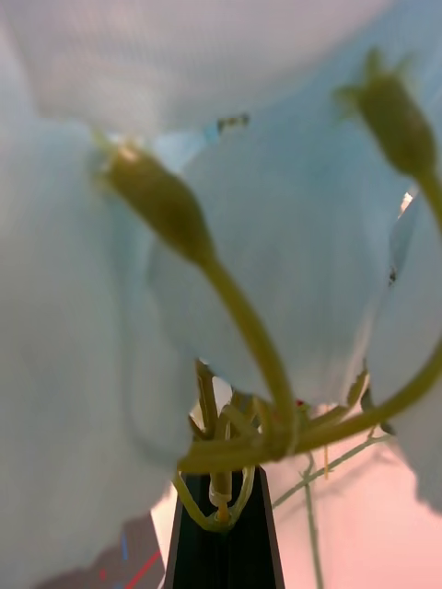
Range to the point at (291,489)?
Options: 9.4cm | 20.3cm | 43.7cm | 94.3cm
43.7cm
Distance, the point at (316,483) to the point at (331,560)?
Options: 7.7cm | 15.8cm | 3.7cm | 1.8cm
7.7cm
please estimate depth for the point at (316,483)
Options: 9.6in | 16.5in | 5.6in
16.5in
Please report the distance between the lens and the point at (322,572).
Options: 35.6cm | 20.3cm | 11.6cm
35.6cm
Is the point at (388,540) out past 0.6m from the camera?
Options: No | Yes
No
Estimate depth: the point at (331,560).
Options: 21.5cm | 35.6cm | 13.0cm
35.6cm
